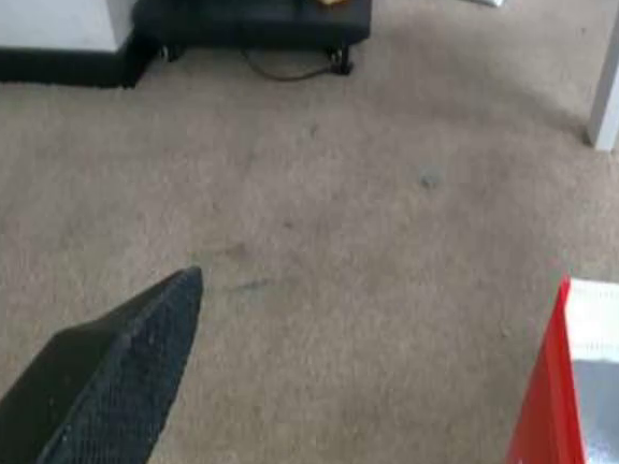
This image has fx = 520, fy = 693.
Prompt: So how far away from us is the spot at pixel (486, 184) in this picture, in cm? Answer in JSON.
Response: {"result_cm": 72.4}

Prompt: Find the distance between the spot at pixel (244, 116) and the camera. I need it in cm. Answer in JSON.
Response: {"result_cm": 85.7}

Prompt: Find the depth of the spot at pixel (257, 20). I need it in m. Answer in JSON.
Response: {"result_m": 0.912}

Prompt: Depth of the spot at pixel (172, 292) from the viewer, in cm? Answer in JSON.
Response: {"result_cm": 9.9}

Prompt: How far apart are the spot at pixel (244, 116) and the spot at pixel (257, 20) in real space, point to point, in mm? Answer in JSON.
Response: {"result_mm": 142}

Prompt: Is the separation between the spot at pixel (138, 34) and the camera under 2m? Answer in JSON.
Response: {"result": true}

